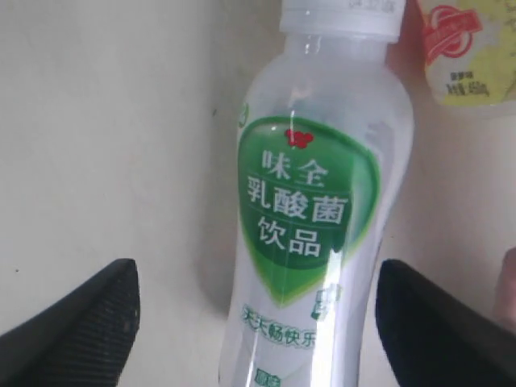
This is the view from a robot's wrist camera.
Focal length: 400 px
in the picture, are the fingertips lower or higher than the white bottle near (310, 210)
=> lower
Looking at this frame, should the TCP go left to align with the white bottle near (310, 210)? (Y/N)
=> N
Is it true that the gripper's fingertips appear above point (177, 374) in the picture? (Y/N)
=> Y
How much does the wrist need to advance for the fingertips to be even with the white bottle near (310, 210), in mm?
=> 15 mm
